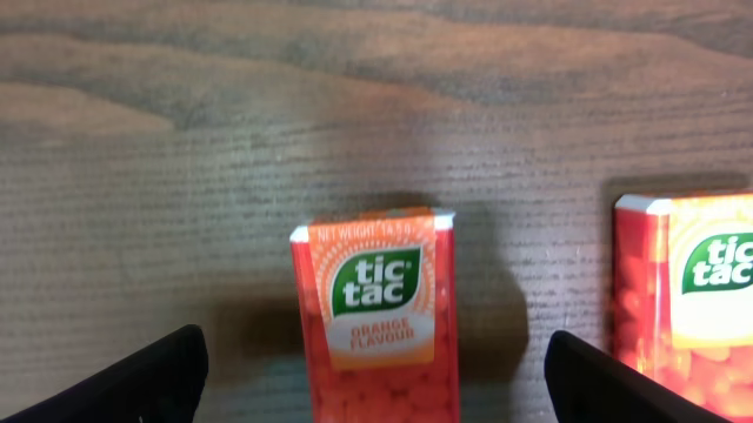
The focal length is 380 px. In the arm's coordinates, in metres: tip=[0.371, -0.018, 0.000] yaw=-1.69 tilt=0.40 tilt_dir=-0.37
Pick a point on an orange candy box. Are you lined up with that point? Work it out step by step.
Orange candy box: pixel (377, 317)
Where the gripper would land: (369, 353)
Offset right in the picture ~ 0.002 m
Offset up in the picture ~ 0.011 m
Picture right, in the arm's axes = (cos(yaw), sin(yaw)) = (cos(-1.69), sin(-1.69)) = (-0.119, -0.993)
Picture up, in the arm's axes = (-sin(yaw), cos(yaw)) = (0.993, -0.119)
Move = offset right * picture right + offset up * picture up = 0.002 * (-0.119, -0.993) + 0.011 * (0.993, -0.119) = (0.011, -0.003) m
Target = tip + move = (0.371, -0.018) + (0.011, -0.003) = (0.382, -0.021) m
Length of the move = sqrt(0.011**2 + (-0.003)**2) = 0.011 m
Lined up (within 0.02 m)? 0.011 < 0.02, so yes
